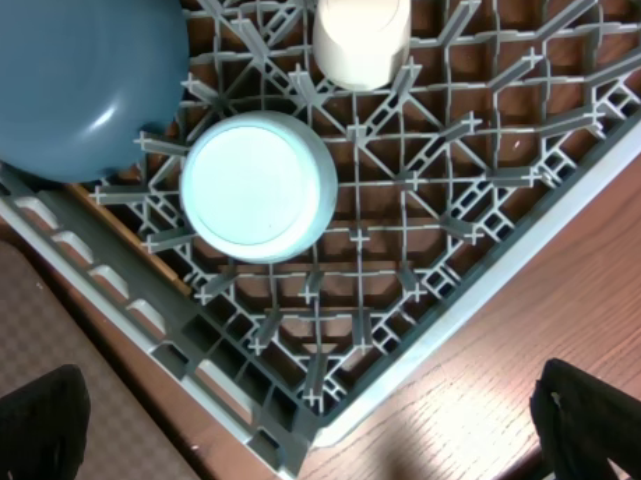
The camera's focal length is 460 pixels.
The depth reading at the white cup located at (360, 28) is 28 centimeters.
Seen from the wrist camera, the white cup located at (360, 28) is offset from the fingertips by 3 centimeters to the right.
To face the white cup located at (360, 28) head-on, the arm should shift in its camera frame up.
